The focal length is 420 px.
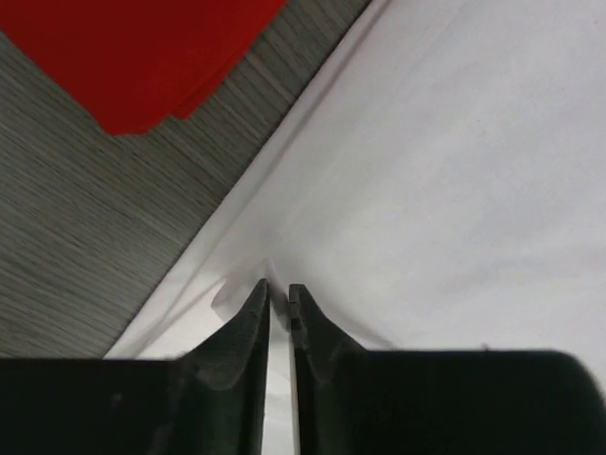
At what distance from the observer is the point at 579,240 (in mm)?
213

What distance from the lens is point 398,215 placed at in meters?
0.177

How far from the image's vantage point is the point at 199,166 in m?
0.146

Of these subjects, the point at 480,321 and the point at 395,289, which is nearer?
the point at 395,289

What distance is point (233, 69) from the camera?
0.134m

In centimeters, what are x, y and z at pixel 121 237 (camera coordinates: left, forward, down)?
(6.6, 15.0, 0.3)

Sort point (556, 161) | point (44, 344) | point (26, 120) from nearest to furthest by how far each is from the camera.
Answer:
point (26, 120) < point (44, 344) < point (556, 161)

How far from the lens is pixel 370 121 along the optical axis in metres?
0.154

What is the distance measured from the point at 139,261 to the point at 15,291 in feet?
0.150

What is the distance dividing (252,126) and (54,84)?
61mm

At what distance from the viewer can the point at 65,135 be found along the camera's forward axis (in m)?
0.130

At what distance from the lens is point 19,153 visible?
0.128m

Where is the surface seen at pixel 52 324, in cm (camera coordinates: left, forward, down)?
(9.8, 16.0, 3.8)

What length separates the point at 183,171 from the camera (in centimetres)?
14.5

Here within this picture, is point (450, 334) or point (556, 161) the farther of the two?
point (450, 334)

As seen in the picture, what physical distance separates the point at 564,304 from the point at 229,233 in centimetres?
19.4

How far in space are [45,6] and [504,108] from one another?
0.154m

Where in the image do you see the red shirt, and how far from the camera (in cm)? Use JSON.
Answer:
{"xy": [131, 45], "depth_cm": 9.4}
